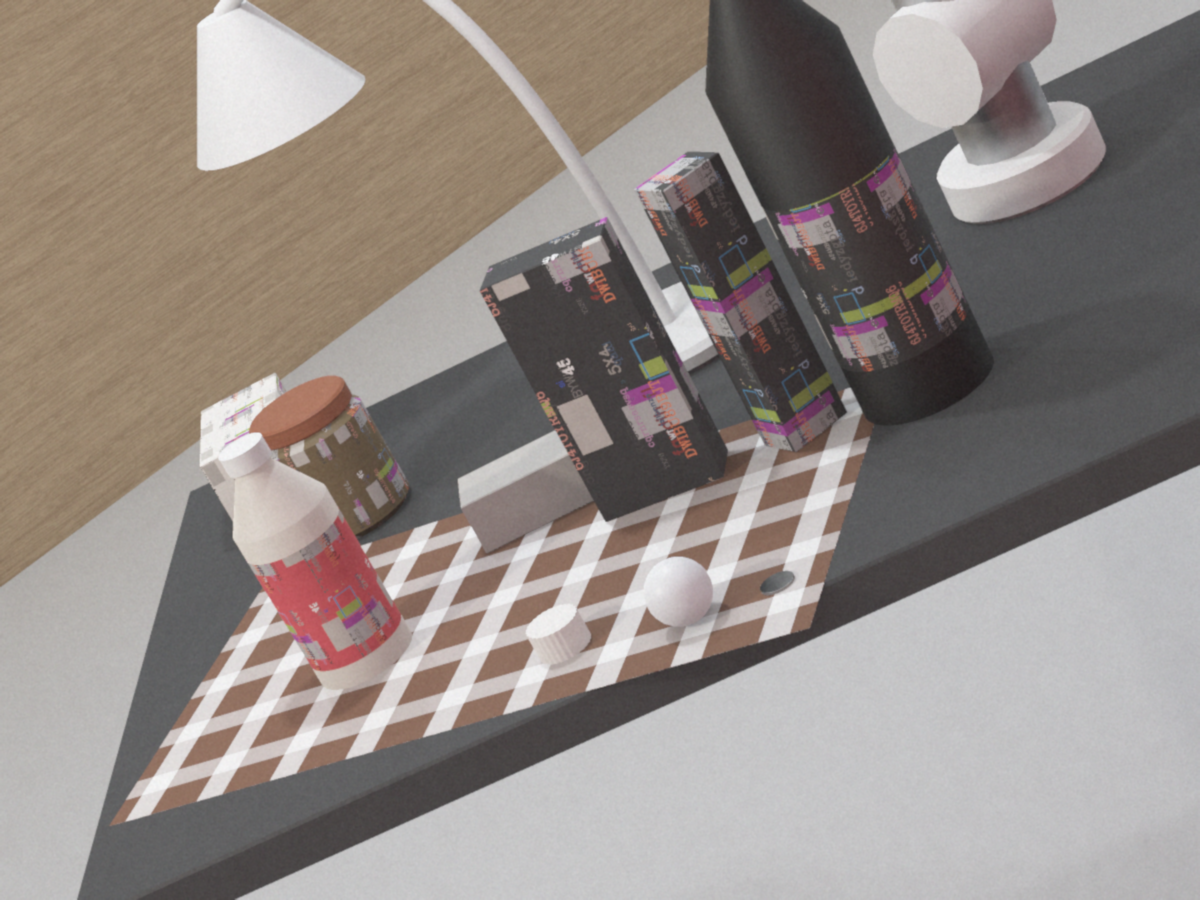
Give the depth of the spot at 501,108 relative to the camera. 557 centimetres
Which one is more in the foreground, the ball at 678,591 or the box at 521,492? the ball
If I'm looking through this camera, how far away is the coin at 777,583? 150 centimetres
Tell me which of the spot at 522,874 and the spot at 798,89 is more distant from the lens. the spot at 522,874
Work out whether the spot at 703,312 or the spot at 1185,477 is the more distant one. the spot at 1185,477
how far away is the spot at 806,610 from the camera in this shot 146 centimetres
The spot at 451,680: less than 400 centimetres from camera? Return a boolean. true
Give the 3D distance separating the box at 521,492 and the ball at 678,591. 26 centimetres
